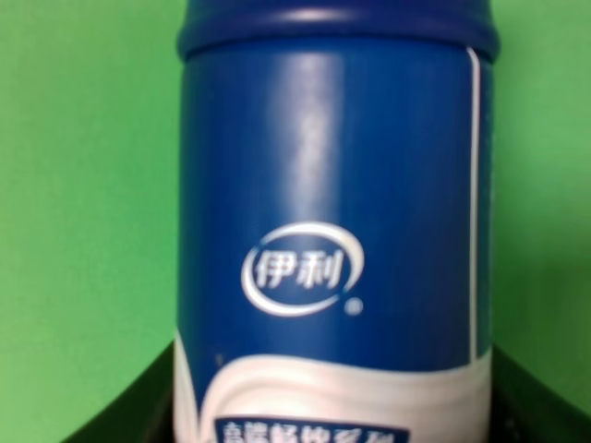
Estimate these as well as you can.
Q: Along the viewing direction, how far away is the spot at pixel (x=252, y=388)? In inches, please. Reply in plain English.
A: That's 2.9 inches.
Q: what is distance of the spot at pixel (x=580, y=278) to the camera
In inches, please. Reply in plain English.
A: Close to 5.0 inches.
Q: Which is the more faraway one, the can at (x=332, y=231) or the spot at pixel (x=510, y=61)? Reply in plain English.
A: It would be the spot at pixel (x=510, y=61).
Q: I'm checking: the spot at pixel (x=370, y=239) further than 1.9 inches from the camera? Yes or no?
A: yes
Q: distance from camera to the spot at pixel (x=35, y=134)? In inches, please. Reply in plain English.
A: The camera is 5.0 inches from the spot at pixel (x=35, y=134).
Q: In this image, is the spot at pixel (x=316, y=356) over 4 inches away from the camera? Yes or no?
A: no
